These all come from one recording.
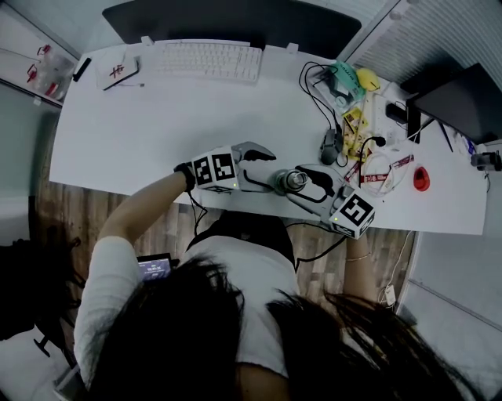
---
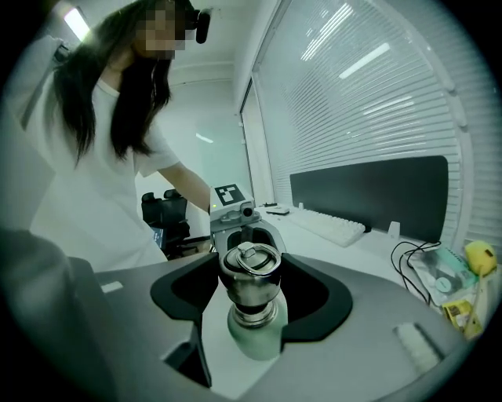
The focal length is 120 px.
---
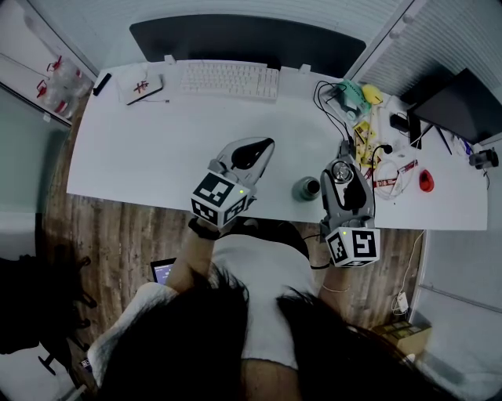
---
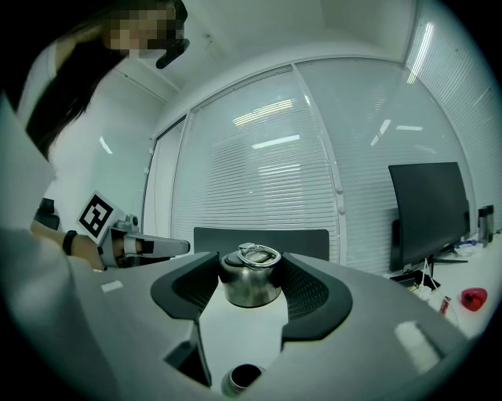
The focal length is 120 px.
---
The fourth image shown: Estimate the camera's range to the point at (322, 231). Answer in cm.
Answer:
I'd estimate 44.1 cm.
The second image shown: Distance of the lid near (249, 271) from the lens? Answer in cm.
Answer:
7.3 cm.
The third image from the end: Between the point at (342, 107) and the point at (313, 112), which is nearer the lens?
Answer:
Should be the point at (342, 107).
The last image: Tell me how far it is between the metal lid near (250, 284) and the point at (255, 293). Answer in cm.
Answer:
It comes to 1.2 cm.
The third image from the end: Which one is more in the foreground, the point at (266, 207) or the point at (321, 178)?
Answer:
The closer one is the point at (321, 178).
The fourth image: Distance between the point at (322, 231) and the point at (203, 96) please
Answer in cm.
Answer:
It's about 174.2 cm.
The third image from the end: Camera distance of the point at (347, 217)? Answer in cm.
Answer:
Its depth is about 41.7 cm.
